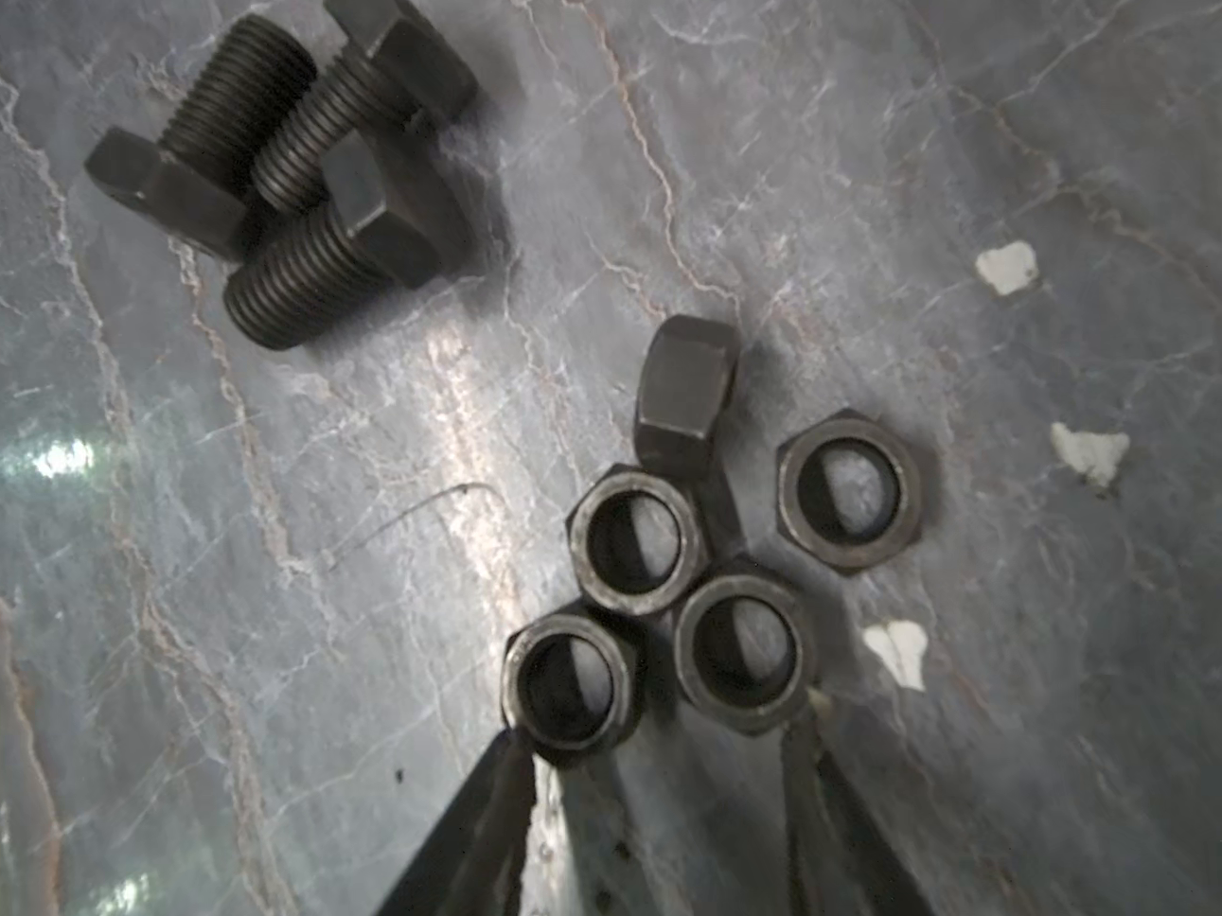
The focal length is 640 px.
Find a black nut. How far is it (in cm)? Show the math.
Location: (685, 458)
Edges: (639, 386), (725, 407)
Apparent span = √((725 − 639)² + (407 − 386)²) = 89 px
Physical span ≈ 1.2 cm
Depth = focal length × physical span ÷ apparent span = 640 × 1.2 ÷ 89 = 8.6 cm
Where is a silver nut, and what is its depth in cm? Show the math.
Location: (616, 580)
Edges: (586, 597), (685, 488)
Apparent span = √((685 − 586)² + (597 − 488)²) = 147 px
Physical span ≈ 2.2 cm
Depth = focal length × physical span ÷ apparent span = 640 × 2.2 ÷ 147 = 9.6 cm
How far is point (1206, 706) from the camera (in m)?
0.092
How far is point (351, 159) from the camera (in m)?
0.099
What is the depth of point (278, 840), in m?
0.113
